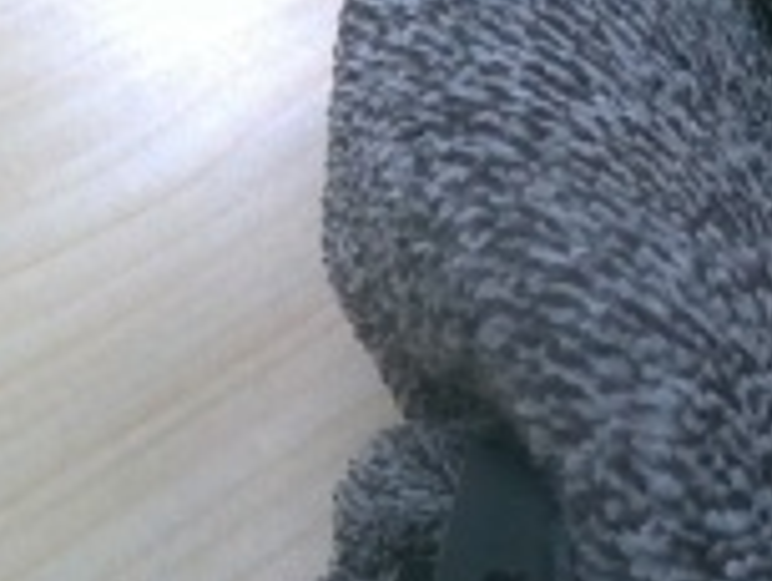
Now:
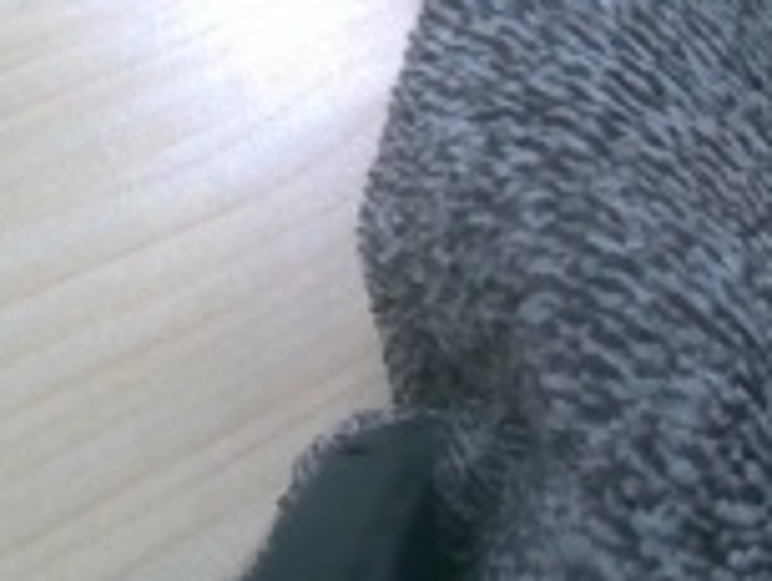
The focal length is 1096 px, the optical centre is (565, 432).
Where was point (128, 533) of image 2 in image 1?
[57, 516]
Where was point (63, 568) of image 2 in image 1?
out of view
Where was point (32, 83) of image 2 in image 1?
out of view
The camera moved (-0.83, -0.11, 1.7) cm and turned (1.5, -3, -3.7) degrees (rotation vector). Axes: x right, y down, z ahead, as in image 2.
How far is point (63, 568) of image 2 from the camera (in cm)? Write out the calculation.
In image 1: out of view, so can't triangulate
Estimated depth ≈ 13.1 cm
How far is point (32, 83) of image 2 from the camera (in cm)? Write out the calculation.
In image 1: out of view, so can't triangulate
Estimated depth ≈ 17.6 cm
